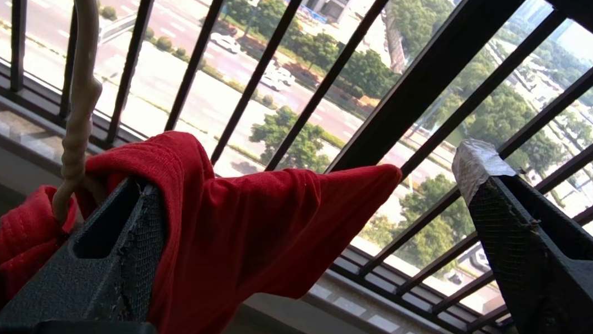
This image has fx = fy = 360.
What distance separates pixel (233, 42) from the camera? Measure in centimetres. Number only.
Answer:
77
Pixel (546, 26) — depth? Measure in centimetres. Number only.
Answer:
63
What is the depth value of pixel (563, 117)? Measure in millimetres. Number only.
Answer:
727
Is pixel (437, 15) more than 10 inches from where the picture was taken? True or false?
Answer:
True
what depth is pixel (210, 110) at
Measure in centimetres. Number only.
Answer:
87
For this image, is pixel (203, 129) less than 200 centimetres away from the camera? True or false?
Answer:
True
